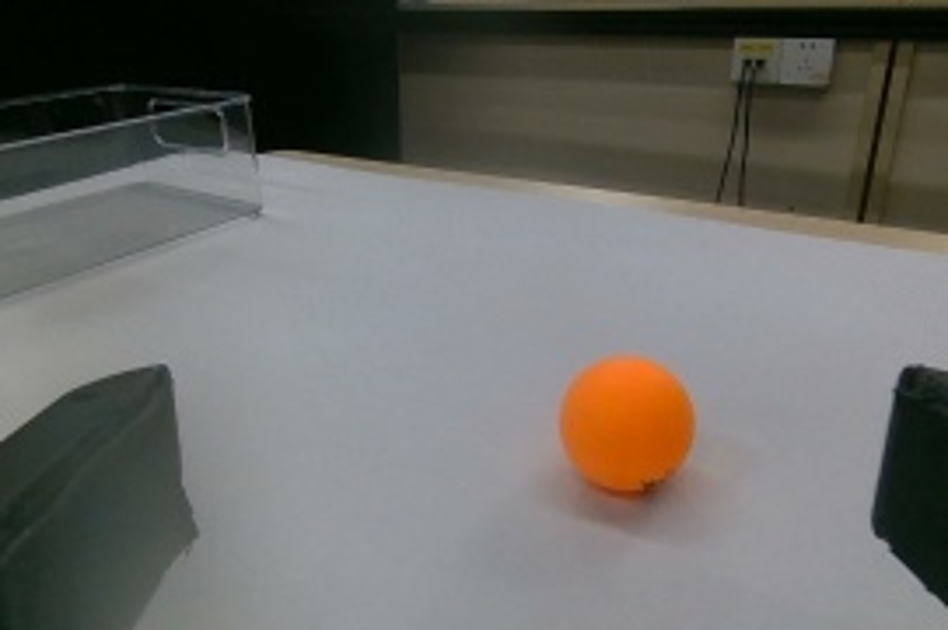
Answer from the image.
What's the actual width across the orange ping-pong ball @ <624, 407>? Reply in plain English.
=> Something like 3.7 cm.
